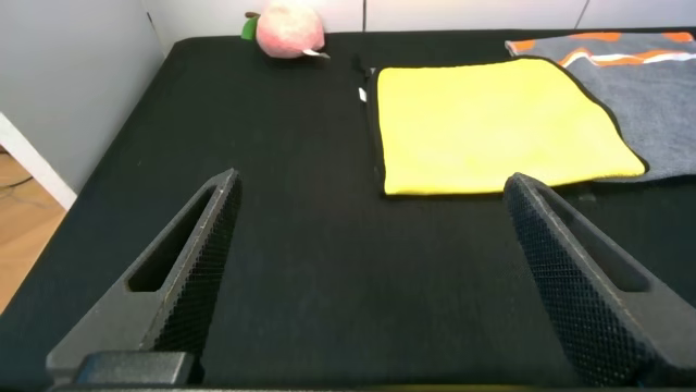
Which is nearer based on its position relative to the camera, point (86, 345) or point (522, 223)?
point (86, 345)

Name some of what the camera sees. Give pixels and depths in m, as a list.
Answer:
- yellow towel [495,124]: 0.461 m

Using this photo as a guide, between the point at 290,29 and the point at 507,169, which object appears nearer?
the point at 507,169

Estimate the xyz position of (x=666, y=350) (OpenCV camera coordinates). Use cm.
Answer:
(5.8, 2.8, 6.3)

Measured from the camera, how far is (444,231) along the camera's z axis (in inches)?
14.31

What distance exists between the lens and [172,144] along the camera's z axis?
46.4cm

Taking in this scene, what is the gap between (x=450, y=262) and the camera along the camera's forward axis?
33.9cm

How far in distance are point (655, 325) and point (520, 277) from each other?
11.29 inches

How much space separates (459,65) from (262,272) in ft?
1.510

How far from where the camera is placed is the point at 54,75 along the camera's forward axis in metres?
0.402

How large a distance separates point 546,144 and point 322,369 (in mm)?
363

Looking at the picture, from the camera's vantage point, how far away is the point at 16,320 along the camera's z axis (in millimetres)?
308

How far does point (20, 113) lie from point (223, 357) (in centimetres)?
32.3

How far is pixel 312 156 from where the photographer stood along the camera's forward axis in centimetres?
44.2

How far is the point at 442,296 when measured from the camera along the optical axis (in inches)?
12.50

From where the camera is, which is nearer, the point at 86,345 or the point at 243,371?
the point at 86,345

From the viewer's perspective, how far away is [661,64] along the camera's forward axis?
550mm

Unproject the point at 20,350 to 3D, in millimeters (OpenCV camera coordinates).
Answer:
(-268, 129, 291)
